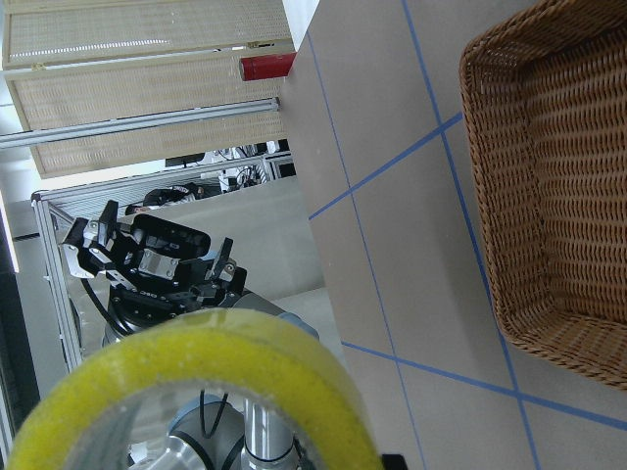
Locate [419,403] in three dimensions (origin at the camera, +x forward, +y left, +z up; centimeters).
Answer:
(95.2, -22.3, -36.0)

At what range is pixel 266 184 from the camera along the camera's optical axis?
1.97m

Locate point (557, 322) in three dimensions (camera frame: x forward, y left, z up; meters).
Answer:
(0.501, -0.271, -0.099)

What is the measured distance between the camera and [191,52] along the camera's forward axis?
1.74 m

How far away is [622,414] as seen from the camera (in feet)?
1.57

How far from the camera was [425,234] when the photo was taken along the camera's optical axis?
30.69 inches

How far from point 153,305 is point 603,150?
0.46m

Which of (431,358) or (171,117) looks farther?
(171,117)

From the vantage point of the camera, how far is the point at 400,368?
1009mm

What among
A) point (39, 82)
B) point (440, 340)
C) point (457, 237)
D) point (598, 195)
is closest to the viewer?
point (598, 195)

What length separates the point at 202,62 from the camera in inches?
68.29

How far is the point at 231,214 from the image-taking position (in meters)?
1.91

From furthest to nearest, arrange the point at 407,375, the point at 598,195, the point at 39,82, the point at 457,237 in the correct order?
the point at 39,82 > the point at 407,375 > the point at 457,237 > the point at 598,195

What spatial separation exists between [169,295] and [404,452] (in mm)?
868

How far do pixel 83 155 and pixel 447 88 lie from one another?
151.1 cm

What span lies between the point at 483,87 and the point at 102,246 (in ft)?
1.42

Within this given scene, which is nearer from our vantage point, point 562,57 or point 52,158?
point 562,57

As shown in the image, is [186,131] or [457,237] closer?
[457,237]

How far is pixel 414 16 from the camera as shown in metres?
0.67

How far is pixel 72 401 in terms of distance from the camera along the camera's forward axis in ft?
0.37

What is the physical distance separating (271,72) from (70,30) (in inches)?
36.31

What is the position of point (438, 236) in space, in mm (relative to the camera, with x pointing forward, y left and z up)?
(744, -205, -5)

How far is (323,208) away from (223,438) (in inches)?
31.82
